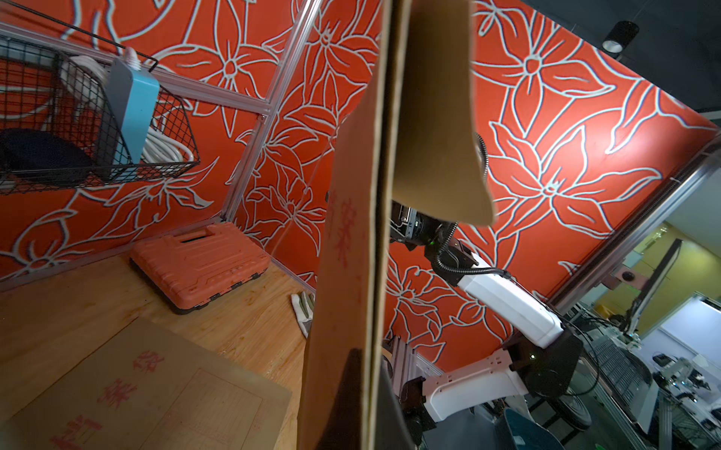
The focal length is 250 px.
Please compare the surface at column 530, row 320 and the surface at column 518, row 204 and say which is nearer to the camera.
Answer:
surface at column 530, row 320
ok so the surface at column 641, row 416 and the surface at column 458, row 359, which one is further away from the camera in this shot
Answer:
surface at column 458, row 359
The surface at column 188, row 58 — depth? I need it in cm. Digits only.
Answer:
50.9
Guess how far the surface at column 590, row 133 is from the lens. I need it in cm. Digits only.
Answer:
62.6
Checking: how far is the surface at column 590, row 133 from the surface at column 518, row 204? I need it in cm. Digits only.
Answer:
22.2
